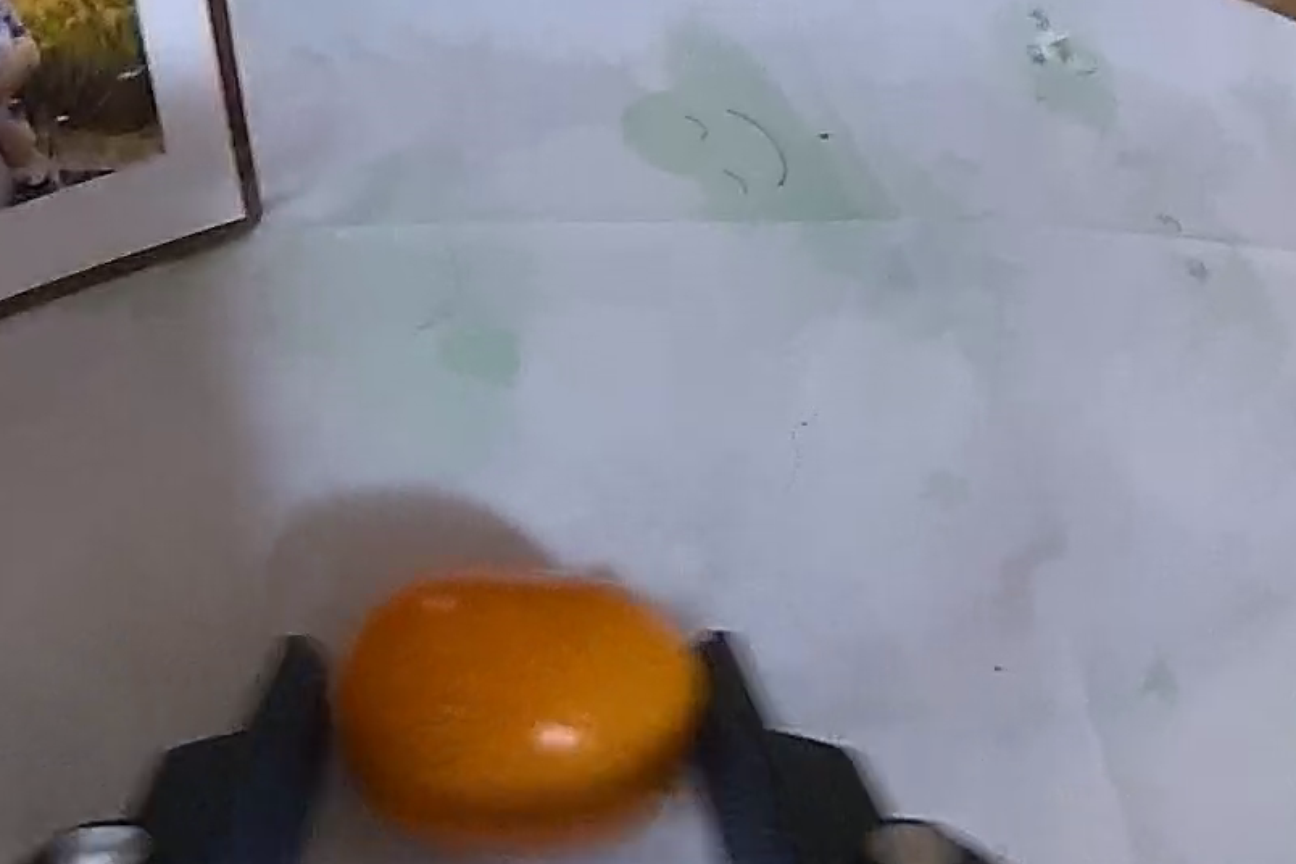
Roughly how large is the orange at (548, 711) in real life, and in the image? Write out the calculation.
True span ~ 4.0 cm
Opposite edges: (334, 707), (696, 715)
Span in the image = sqrt((696 - 334)**2 + (715 - 707)**2) = 362 px
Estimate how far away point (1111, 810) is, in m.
0.123
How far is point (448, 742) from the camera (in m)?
0.097
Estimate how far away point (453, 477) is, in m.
0.146
